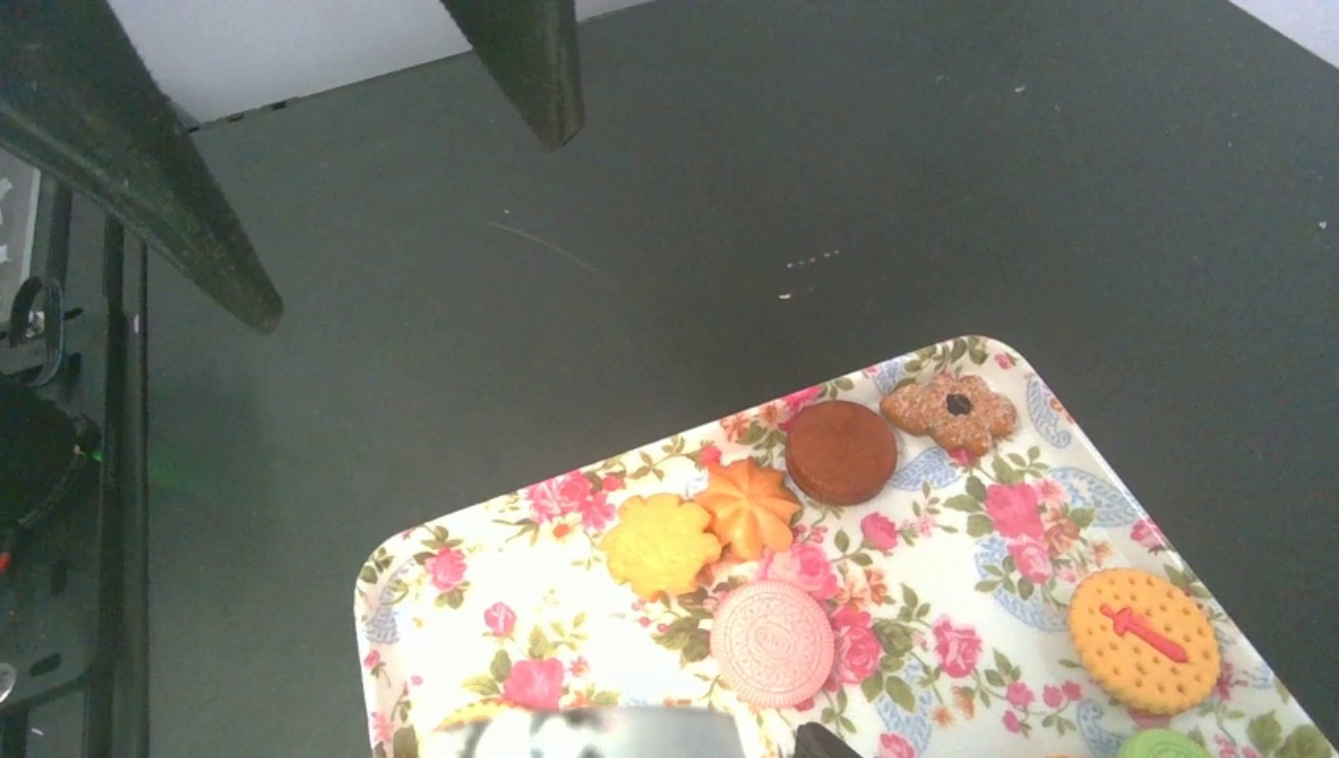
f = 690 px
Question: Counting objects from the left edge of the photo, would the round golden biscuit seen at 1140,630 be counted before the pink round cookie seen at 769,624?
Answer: no

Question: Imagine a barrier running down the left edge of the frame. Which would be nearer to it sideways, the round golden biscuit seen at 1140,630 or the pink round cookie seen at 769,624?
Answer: the pink round cookie

